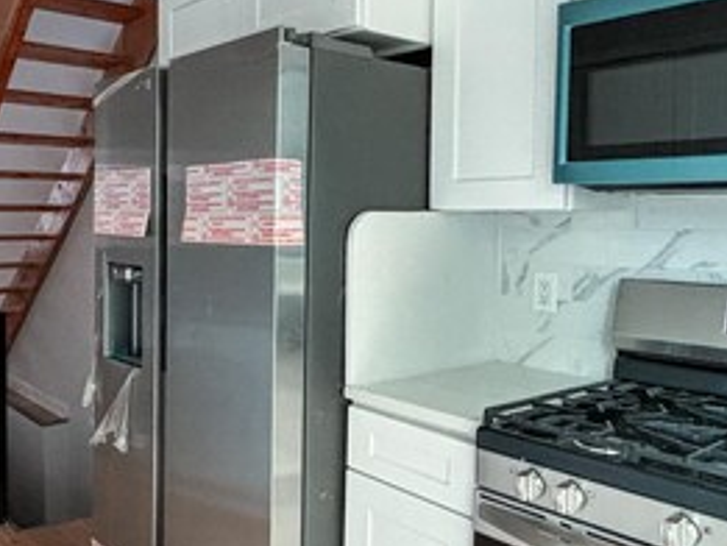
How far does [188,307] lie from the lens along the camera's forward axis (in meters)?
1.98

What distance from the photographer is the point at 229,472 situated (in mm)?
1894

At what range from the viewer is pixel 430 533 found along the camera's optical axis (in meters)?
1.75

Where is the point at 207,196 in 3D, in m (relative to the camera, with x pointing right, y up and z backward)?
(-0.43, 0.21, -1.90)

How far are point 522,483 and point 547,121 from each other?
84 cm

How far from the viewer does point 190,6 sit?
226 cm

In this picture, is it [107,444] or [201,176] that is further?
[107,444]

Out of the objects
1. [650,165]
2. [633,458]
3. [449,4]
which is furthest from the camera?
[449,4]

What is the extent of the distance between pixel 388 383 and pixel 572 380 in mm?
498

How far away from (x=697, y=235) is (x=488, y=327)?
60 centimetres

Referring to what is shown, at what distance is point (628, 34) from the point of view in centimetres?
167

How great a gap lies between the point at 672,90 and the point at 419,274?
29.4 inches

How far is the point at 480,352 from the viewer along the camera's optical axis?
2.27 meters

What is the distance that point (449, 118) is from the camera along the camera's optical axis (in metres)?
2.01

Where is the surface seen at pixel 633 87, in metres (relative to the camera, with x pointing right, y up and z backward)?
(0.54, 0.40, -1.68)

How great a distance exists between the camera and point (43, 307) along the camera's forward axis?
4969 mm

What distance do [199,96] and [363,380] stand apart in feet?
2.87

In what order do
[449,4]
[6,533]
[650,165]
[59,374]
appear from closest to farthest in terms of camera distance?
[650,165] → [449,4] → [6,533] → [59,374]

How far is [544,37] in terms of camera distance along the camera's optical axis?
1831 mm

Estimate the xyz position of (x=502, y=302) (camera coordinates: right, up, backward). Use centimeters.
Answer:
(38, -8, -229)

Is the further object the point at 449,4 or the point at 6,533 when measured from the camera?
the point at 6,533

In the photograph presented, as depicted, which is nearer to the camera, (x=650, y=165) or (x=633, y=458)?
(x=633, y=458)

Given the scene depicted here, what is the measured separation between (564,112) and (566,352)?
0.71m
